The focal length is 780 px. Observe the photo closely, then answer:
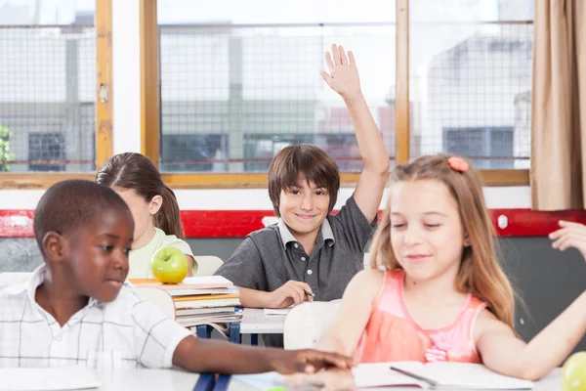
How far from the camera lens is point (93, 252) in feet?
4.88

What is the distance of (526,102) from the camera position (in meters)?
4.20

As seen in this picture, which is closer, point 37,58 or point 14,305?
point 14,305

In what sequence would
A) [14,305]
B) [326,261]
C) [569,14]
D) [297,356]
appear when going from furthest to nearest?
[569,14]
[326,261]
[14,305]
[297,356]

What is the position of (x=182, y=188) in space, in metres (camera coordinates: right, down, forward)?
(-0.58, -0.04, 4.12)

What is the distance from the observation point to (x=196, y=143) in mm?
4207

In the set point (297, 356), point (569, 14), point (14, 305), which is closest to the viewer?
point (297, 356)

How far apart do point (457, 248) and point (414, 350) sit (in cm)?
25

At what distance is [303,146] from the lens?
2.88 meters

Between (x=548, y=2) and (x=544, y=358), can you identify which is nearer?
(x=544, y=358)

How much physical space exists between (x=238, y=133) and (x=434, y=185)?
2536 millimetres

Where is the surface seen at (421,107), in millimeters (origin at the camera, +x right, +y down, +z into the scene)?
(687, -473, 4172)

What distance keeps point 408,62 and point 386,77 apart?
0.15 metres

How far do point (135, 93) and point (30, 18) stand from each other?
712 millimetres

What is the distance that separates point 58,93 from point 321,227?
2.02 metres

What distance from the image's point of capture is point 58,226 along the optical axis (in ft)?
4.94

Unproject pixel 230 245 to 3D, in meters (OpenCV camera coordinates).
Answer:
(-0.32, 0.26, 4.09)

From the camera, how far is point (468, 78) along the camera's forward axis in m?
4.18

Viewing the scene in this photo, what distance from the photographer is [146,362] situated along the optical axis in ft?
5.01

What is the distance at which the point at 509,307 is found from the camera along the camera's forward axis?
69.2 inches

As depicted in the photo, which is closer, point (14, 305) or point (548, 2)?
point (14, 305)

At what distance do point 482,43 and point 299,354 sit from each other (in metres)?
3.23

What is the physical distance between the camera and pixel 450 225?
1753 millimetres
